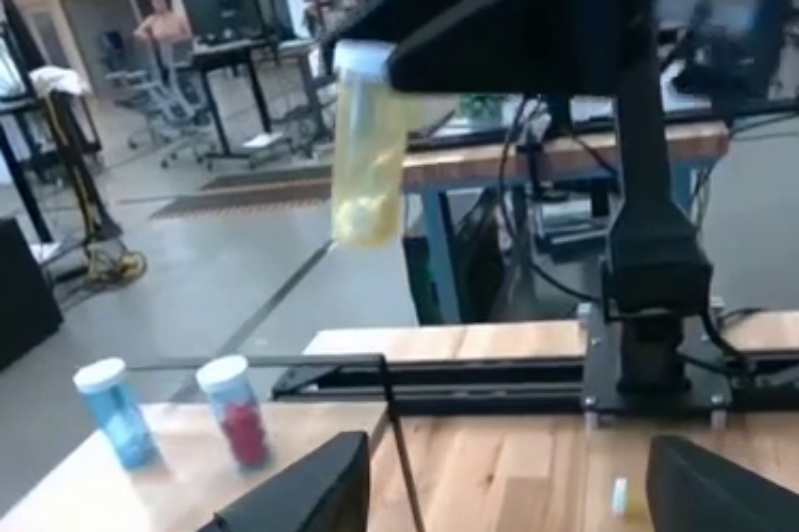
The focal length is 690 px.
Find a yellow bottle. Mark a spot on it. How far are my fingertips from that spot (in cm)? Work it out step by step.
Where the fingertips would meet: pixel (523, 468), depth ~ 11.0 cm
Yellow bottle: pixel (372, 107), depth ~ 18.1 cm
Forward = object depth - fingertip depth = 18.1 - 11.0 = 7.1 cm
Right of the fingertips ~ -3.3 cm
Down from the fingertips ~ -8.2 cm
Straight-line distance = sqrt(forward**2 + right**2 + down**2) = sqrt(7.1**2 + (-3.3)**2 + (-8.2)**2) = 11.3 cm
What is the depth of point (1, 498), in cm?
205.1
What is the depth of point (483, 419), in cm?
64.5
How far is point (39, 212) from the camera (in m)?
3.832
